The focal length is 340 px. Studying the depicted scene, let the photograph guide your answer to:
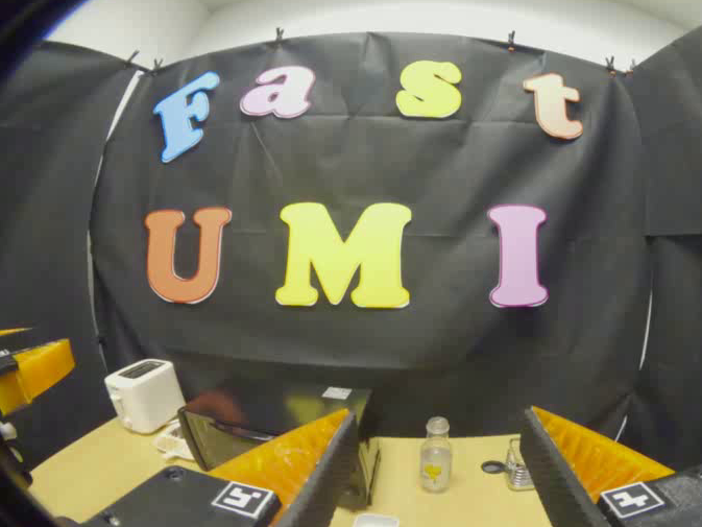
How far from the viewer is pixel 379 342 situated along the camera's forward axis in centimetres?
84.4

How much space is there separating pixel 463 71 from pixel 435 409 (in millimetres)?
1130

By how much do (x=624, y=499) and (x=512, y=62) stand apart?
3.952 ft

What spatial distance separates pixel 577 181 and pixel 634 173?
21.5 centimetres

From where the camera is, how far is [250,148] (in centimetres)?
95.7

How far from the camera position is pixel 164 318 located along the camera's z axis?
897 millimetres

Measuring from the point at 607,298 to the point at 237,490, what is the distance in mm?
939

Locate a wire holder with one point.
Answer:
(516, 466)

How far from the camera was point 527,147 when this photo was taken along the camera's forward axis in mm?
777

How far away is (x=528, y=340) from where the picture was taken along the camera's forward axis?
2.432 feet

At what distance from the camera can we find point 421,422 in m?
0.80

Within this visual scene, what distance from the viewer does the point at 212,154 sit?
3.210 feet

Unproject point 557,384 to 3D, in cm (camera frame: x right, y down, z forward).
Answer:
(53.4, 36.7, 70.9)

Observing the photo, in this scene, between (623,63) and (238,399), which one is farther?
(623,63)

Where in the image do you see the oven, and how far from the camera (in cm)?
(256, 430), 46.3 cm

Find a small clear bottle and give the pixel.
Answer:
(435, 456)

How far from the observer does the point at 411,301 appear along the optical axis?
832mm

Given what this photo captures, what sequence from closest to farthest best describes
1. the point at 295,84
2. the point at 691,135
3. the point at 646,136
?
the point at 691,135, the point at 646,136, the point at 295,84

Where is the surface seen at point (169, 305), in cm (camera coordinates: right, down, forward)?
(-56.0, 12.6, 90.4)

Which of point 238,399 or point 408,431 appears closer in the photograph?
point 238,399
